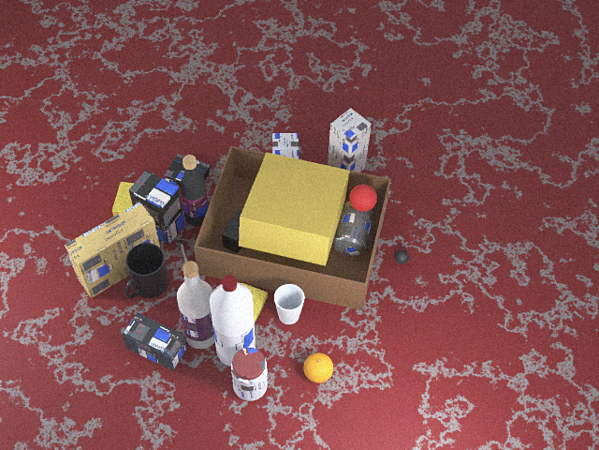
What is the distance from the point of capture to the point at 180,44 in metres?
2.493

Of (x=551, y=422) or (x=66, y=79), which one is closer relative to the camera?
(x=551, y=422)

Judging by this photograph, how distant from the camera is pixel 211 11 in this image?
2.566 metres

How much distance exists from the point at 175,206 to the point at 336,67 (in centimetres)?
68.3

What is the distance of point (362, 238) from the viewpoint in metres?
2.072

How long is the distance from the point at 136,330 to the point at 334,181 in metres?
0.567

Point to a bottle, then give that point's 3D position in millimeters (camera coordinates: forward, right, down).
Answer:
[232, 318], at (1767, -135, 187)

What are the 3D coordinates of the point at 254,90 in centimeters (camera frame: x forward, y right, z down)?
(240.5, -12.4, -36.8)

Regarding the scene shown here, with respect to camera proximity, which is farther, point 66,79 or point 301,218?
point 66,79

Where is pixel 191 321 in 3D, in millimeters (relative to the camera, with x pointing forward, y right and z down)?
(1870, -230, 204)

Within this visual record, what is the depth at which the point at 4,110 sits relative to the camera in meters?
2.351

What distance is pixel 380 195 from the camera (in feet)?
7.092

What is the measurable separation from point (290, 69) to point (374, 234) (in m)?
0.581

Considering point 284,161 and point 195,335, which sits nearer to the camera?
point 195,335

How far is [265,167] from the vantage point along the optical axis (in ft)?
6.804

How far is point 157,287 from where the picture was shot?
2.023 meters

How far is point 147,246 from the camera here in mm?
2017

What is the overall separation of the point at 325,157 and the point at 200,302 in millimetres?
635
